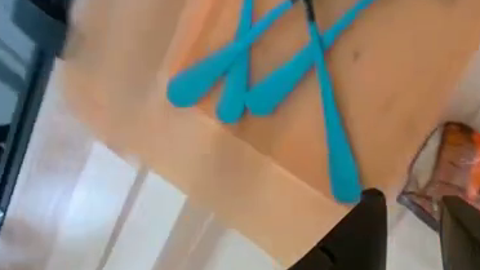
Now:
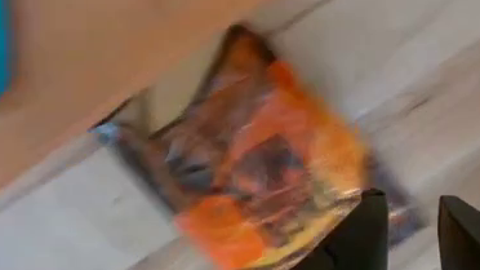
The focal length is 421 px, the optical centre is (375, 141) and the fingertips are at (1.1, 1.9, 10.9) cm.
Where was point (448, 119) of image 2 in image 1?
out of view
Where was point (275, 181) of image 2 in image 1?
out of view
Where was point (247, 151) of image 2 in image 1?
[478, 189]
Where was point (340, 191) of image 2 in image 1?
out of view
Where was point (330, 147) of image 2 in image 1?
out of view
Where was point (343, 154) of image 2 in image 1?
out of view
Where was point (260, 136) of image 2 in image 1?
out of view
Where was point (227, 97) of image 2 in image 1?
[453, 161]
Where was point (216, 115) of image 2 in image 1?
[450, 172]
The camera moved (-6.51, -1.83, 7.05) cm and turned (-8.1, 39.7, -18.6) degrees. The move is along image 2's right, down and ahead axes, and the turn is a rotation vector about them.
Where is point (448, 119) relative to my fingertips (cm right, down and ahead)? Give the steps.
Match in image 1: out of view, so can't triangulate
Depth by eye ≈ 18.7 cm
Right of the camera = (x - centre x) × depth / focal length = (448 - 375) × 18.7 / 421 = 3.2 cm
Down from the camera = (y - centre y) × depth / focal length = (119 - 141) × 18.7 / 421 = -1.0 cm
From the fingertips = (right, down, depth) - fingertips = (3.2, -1.0, 18.7) - (1.1, 1.9, 10.9) = (2.1, -2.9, 7.8) cm
Would the fingertips close on that exact spot? no
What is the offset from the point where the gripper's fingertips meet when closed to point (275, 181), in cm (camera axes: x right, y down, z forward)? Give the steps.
Match in image 1: out of view, so can't triangulate
Depth by eye ≈ 15.6 cm
Right of the camera = (x - centre x) × depth / focal length = (275 - 375) × 15.6 / 421 = -3.7 cm
Down from the camera = (y - centre y) × depth / focal length = (181 - 141) × 15.6 / 421 = 1.5 cm
From the fingertips = (right, down, depth) - fingertips = (-3.7, 1.5, 15.6) - (1.1, 1.9, 10.9) = (-4.8, -0.4, 4.7) cm
Would the fingertips close on that exact spot? no
